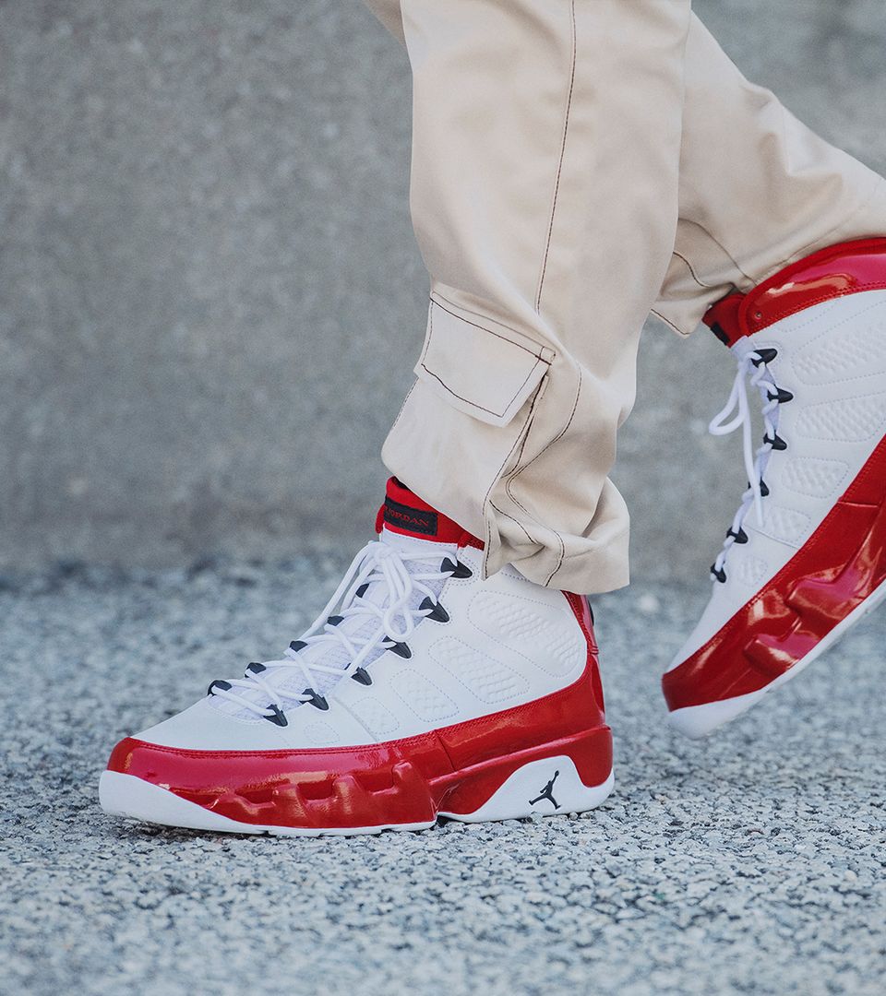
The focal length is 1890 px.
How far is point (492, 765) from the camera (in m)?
1.12
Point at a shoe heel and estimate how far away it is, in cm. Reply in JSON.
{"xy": [537, 783], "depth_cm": 113.8}
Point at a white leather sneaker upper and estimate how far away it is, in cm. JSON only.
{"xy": [400, 687], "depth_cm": 110.9}
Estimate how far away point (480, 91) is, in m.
1.04
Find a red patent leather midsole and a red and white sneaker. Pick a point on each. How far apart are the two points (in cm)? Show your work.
Red patent leather midsole: at (390, 764), depth ≈ 109.1 cm
Red and white sneaker: at (390, 706), depth ≈ 110.2 cm
Gap across the image ≈ 3.2 cm
Depth gap = 110.2 - 109.1 = 1.1 cm
Total distance = √(gap across the image² + depth gap²) = √(3.2² + 1.1²) = 3.4 cm
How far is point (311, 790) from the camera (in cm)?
107.6
